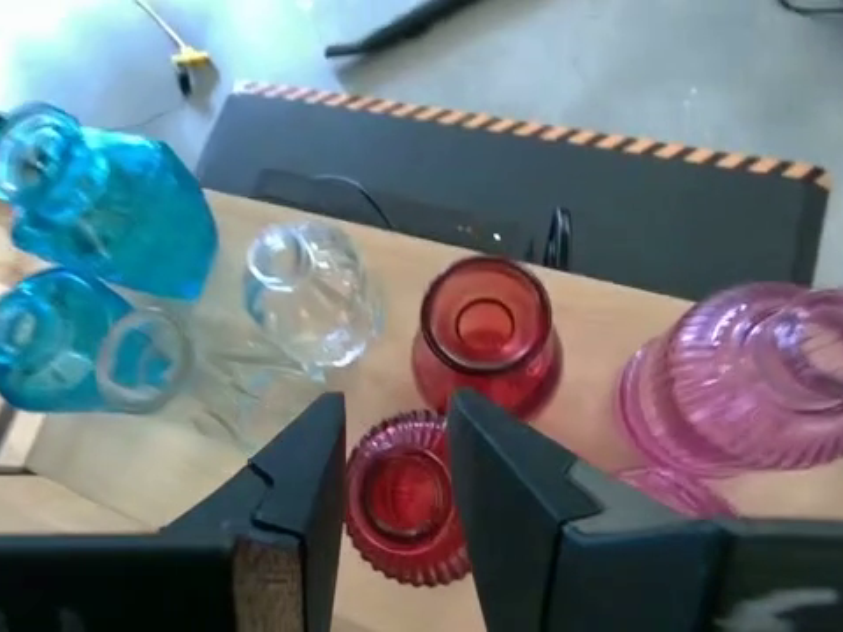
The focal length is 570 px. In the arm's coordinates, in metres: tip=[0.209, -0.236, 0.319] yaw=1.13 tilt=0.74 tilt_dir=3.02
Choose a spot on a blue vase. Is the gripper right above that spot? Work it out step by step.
Blue vase: at (99, 186)
Where the gripper would land: (484, 489)
Offset right in the image ≈ -0.144 m
Offset up in the image ≈ 0.119 m
Image right, in the arm's axes = (cos(yaw), sin(yaw)) = (cos(1.13), sin(1.13)) = (0.427, 0.904)
Image up, in the arm's axes = (-sin(yaw), cos(yaw)) = (-0.904, 0.427)
Move = offset right × image right + offset up × image up = -0.144 × (0.427, 0.904) + 0.119 × (-0.904, 0.427) = (-0.169, -0.079) m
New position = tip + move = (0.209, -0.236) + (-0.169, -0.079) = (0.040, -0.315) m
Distance to move = √((-0.169)² + (-0.079)²) = 0.187 m
Lined up (within 0.02 m)? 0.187 ≥ 0.02, so no
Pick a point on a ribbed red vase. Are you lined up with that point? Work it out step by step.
Ribbed red vase: at (404, 527)
Where the gripper would land: (484, 489)
Offset right in the image ≈ -0.014 m
Offset up in the image ≈ -0.022 m
Image right, in the arm's axes = (cos(yaw), sin(yaw)) = (cos(1.13), sin(1.13)) = (0.427, 0.904)
Image up, in the arm's axes = (-sin(yaw), cos(yaw)) = (-0.904, 0.427)
Move = offset right × image right + offset up × image up = -0.014 × (0.427, 0.904) + (-0.022) × (-0.904, 0.427) = (0.014, -0.022) m
New position = tip + move = (0.209, -0.236) + (0.014, -0.022) = (0.223, -0.258) m
Distance to move = √(0.014² + (-0.022)²) = 0.026 m
Lined up (within 0.02 m)? 0.026 ≥ 0.02, so no
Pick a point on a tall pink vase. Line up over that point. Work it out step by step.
Tall pink vase: at (756, 392)
Where the gripper would land: (484, 489)
Offset right in the image ≈ 0.096 m
Offset up in the image ≈ 0.017 m
Image right, in the arm's axes = (cos(yaw), sin(yaw)) = (cos(1.13), sin(1.13)) = (0.427, 0.904)
Image up, in the arm's axes = (-sin(yaw), cos(yaw)) = (-0.904, 0.427)
Move = offset right × image right + offset up × image up = 0.096 × (0.427, 0.904) + 0.017 × (-0.904, 0.427) = (0.026, 0.094) m
New position = tip + move = (0.209, -0.236) + (0.026, 0.094) = (0.235, -0.142) m
Distance to move = √(0.026² + 0.094²) = 0.098 m
Lined up already (within 0.02 m)? 0.098 ≥ 0.02, so no
